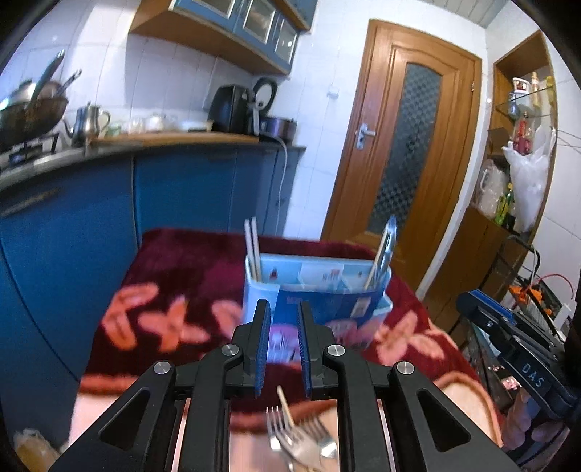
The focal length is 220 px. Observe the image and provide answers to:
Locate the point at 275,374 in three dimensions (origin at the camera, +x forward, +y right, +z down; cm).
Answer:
(23.5, -1.2, 14.9)

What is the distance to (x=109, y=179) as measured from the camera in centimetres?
37.7

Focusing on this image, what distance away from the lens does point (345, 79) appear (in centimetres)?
115.7

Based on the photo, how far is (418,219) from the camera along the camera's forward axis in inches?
52.63

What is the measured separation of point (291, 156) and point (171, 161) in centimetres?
95.8

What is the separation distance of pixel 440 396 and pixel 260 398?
8.18 inches

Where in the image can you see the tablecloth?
(174, 291)

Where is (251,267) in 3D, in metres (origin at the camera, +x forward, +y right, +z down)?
(0.246, -0.037, 0.021)

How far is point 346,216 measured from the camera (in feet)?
4.99

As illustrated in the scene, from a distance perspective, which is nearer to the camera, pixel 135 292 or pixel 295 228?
pixel 135 292

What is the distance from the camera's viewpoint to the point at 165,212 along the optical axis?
59.5cm

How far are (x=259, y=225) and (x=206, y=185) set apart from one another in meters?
0.59

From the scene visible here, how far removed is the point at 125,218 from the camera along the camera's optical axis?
1.521 feet

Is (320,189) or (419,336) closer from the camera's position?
(419,336)

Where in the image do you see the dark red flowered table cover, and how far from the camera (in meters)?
[174,269], 0.364 meters

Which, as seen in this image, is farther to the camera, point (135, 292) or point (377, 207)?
point (377, 207)

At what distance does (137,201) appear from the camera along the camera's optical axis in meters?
0.48

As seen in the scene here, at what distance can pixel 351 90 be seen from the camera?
3.857ft

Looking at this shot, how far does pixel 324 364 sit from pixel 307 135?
1.59 m
